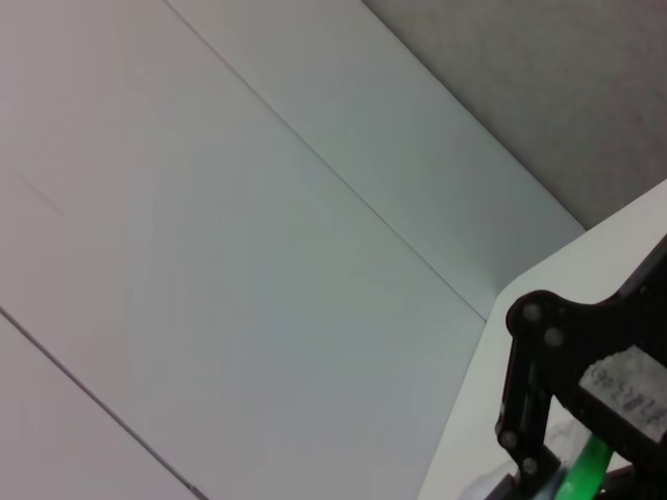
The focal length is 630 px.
Along the camera's viewing axis, the spot at 343,68 is 83 centimeters out.
From the camera, the spot at 380,353 is more distant than the spot at 327,442 by 9 centimeters.
Seen from the camera, the spot at 247,139 lies at a depth of 67 centimeters.
The camera is separated from the spot at 339,276 by 65 centimeters.
distance from the spot at 246,447 to the spot at 327,442 is roughly 8 centimeters
A string stretched from the spot at 343,68 to the spot at 339,276 would measure 32 centimeters.
The camera's distance to the spot at 73,320 comes out to 48 centimeters.
The camera is separated from the spot at 246,447 by 51 centimeters.
